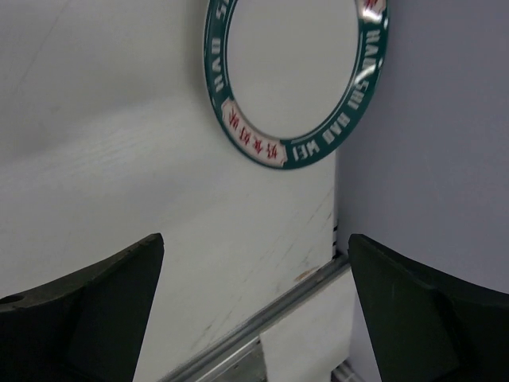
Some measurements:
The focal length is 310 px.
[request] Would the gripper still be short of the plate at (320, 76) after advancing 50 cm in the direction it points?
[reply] no
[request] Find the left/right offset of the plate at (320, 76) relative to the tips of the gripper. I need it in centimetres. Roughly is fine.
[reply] right: 6 cm
